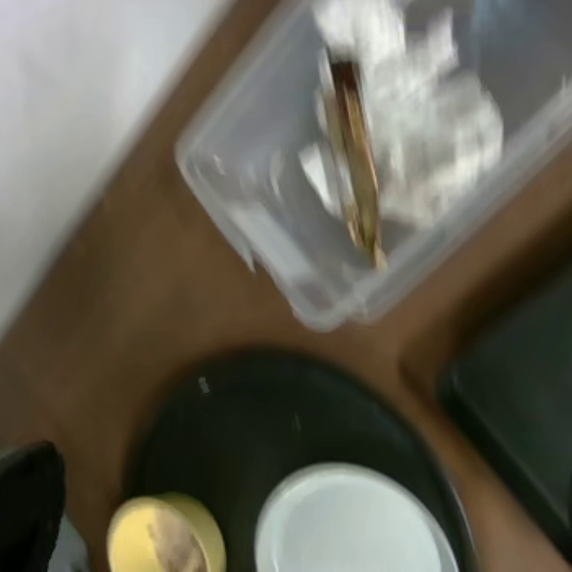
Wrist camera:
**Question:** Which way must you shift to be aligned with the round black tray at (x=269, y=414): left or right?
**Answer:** left

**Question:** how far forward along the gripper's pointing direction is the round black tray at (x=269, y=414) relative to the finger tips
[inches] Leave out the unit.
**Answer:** 13

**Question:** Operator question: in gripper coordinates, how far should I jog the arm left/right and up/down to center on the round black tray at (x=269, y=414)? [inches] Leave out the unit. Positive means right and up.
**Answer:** (-2, -10)

